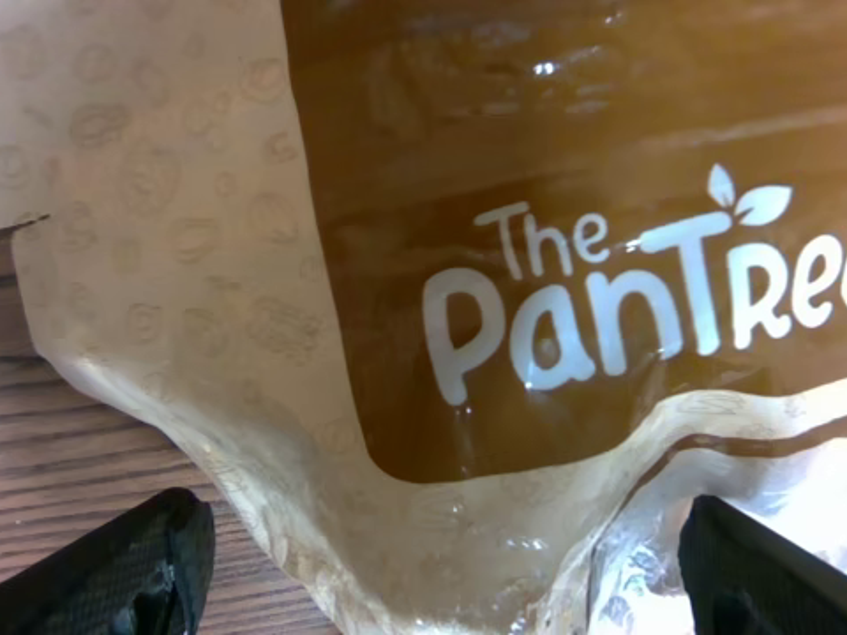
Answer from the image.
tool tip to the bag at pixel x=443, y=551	0.008 meters
